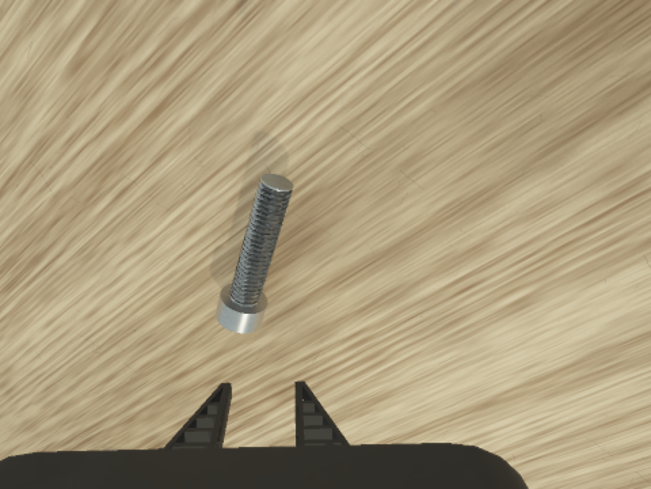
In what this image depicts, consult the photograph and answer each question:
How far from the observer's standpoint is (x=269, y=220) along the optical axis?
0.237 meters

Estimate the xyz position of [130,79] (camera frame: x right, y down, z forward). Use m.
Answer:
(-0.089, -0.075, 0.238)

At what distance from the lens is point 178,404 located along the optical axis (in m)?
0.330

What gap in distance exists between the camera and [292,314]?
0.282 metres

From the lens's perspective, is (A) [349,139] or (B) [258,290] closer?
(A) [349,139]

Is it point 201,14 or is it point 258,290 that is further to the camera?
point 258,290

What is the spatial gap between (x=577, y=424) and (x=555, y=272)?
9.3 cm

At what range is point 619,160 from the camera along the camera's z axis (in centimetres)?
21.9

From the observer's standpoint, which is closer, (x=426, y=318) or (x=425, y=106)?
(x=425, y=106)

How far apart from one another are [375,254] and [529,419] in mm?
125

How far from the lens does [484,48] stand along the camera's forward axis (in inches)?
8.18

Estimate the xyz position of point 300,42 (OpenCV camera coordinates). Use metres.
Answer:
(-0.010, -0.083, 0.218)

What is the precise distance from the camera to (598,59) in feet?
0.666

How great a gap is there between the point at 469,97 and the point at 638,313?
0.127 meters

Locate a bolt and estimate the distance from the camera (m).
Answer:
(255, 258), 0.248 m

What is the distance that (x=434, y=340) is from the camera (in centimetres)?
27.4

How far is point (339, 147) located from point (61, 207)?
155 millimetres

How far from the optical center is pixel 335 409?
30.8cm
